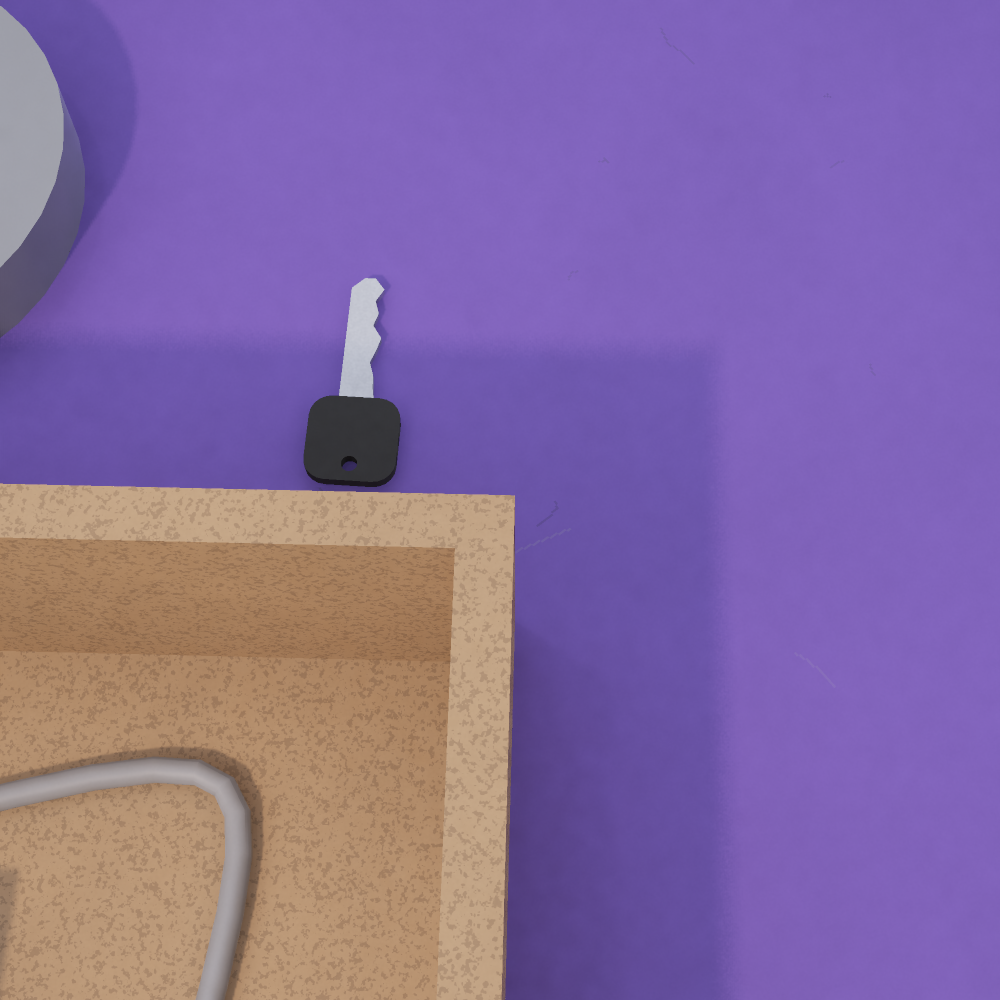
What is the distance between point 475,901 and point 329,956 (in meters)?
0.079

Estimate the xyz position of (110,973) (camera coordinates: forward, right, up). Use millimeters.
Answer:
(385, -84, -102)

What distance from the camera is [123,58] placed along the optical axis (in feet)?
1.583

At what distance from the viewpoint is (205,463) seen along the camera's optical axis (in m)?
0.435

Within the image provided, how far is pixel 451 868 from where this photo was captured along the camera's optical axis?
32.1 cm

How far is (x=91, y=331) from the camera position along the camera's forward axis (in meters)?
0.450

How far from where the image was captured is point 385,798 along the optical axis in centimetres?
39.9

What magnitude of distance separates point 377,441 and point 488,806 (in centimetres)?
13.2

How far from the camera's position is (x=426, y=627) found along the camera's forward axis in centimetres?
39.0

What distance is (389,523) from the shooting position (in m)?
0.348

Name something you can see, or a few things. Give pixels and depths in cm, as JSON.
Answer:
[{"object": "key", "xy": [355, 408], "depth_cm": 43.7}]

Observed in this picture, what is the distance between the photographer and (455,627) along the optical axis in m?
0.339

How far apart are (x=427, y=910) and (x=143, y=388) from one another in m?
0.148

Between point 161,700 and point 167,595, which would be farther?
point 161,700

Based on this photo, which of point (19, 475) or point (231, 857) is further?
point (19, 475)

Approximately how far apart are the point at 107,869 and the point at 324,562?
0.095 m

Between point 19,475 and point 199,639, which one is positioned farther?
point 19,475

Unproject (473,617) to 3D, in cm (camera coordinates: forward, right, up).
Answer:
(34.0, -0.5, -2.2)
